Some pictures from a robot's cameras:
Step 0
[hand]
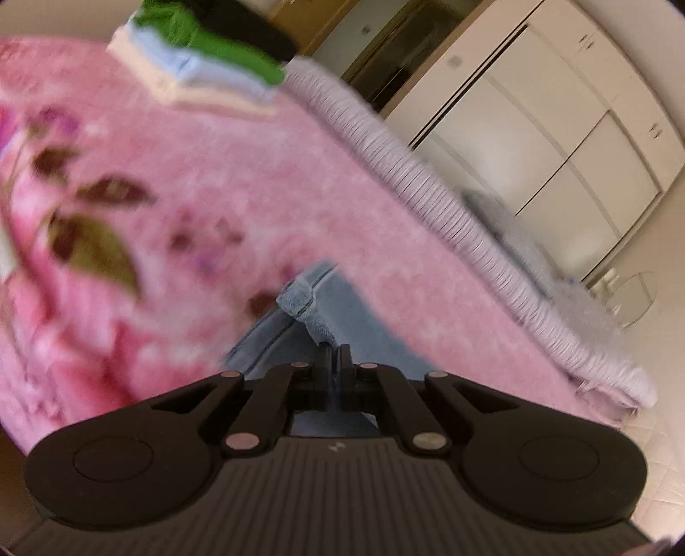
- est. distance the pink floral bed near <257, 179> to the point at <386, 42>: 2687 millimeters
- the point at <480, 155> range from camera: 1932 millimeters
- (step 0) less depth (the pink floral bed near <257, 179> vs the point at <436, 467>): the point at <436, 467>
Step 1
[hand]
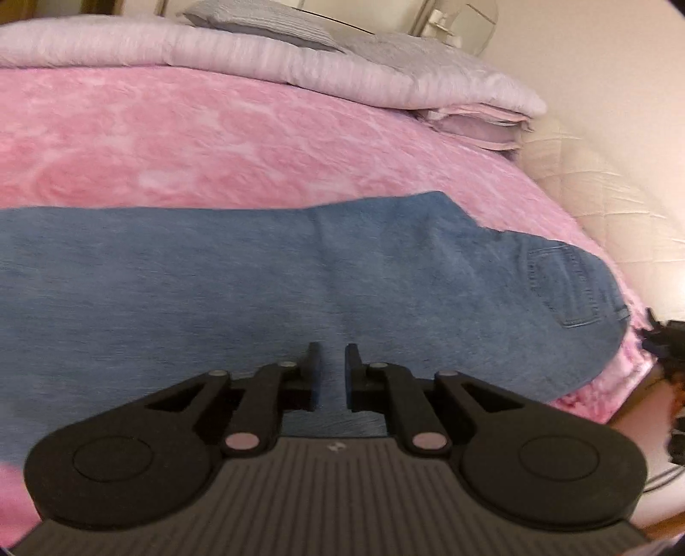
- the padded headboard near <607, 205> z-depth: 734 millimeters
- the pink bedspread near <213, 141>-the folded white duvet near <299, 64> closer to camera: the pink bedspread
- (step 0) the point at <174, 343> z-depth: 165 millimeters
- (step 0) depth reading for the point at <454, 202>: 853 millimeters
